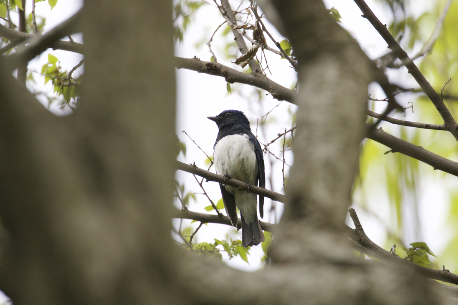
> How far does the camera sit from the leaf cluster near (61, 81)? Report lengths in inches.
Roughly 21.1 inches from the viewpoint.
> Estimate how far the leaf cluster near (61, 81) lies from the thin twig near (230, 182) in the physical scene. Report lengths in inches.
That's roughly 8.2 inches.
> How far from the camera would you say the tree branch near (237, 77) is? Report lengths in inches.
The depth is 20.0 inches.
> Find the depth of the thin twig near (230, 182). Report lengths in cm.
Its depth is about 54.2 centimeters.
